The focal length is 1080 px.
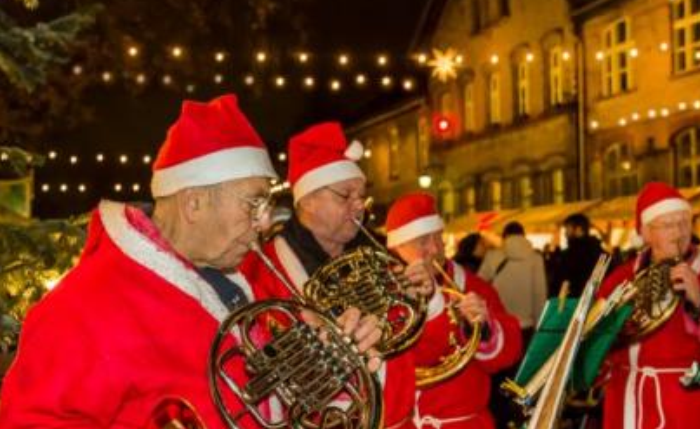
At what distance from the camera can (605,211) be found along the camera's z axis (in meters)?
25.8

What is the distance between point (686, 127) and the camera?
2611cm

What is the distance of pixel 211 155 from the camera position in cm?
291

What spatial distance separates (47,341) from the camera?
2.55 m

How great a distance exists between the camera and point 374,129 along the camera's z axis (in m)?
47.0

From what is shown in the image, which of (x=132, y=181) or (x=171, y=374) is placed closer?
(x=171, y=374)

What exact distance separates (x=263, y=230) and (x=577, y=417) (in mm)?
7367

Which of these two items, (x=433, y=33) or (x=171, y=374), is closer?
(x=171, y=374)

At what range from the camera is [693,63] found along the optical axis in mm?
25845

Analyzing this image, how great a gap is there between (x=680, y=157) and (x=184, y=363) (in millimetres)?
25349

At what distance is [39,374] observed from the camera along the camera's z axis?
2.51 m

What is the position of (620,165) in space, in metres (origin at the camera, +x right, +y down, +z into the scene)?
(7.21, -1.28, 28.94)

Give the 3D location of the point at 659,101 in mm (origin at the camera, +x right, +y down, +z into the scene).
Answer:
(7647, -2779, 27015)

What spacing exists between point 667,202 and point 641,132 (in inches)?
902

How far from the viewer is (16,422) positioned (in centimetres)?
248

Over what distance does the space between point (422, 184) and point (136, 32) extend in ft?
91.1

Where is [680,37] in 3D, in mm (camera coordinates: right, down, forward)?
(7913, -4234, 26286)

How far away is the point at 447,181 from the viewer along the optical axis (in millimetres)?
37023

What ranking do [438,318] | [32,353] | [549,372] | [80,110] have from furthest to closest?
[80,110] → [438,318] → [549,372] → [32,353]

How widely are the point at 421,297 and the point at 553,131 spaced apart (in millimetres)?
29005

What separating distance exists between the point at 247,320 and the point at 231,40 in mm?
8023

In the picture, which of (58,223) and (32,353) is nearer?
(32,353)

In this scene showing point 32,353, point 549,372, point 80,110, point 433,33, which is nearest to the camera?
point 32,353
